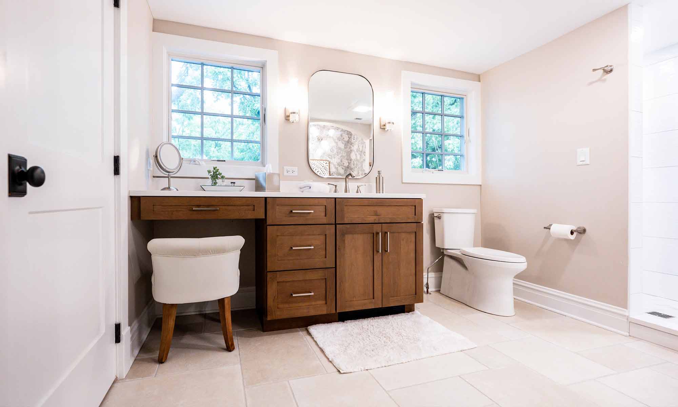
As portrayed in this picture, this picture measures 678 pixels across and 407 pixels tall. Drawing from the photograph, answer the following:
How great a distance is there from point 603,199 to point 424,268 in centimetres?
145

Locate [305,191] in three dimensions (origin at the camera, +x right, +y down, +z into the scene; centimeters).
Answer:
(-26, -10, 249)

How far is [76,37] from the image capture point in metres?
1.12

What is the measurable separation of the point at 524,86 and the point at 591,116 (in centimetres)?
68

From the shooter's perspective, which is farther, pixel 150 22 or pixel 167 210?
pixel 150 22

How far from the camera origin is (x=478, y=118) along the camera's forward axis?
3.25 metres

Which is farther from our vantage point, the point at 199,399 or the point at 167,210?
the point at 167,210

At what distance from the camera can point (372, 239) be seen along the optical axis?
7.13ft

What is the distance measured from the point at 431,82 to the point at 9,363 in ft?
10.7

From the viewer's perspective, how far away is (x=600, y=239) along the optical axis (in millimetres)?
2199

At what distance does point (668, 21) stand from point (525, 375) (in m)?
2.54

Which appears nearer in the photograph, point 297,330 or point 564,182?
point 297,330

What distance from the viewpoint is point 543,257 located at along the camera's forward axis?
8.49 ft

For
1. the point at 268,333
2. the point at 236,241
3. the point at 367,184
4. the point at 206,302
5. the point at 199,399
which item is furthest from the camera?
the point at 367,184

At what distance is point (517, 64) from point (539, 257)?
5.56 ft

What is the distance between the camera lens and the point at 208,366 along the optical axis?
1597 mm

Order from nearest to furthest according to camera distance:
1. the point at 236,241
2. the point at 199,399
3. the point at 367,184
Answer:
the point at 199,399, the point at 236,241, the point at 367,184

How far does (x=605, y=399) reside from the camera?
133 cm

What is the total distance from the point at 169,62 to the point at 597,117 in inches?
121

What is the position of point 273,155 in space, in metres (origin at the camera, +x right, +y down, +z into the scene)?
(-0.52, -0.37, 2.53)

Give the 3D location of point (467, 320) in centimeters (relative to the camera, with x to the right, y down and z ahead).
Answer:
(90, 82, 224)

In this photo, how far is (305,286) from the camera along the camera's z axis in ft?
6.61

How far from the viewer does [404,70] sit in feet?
9.78
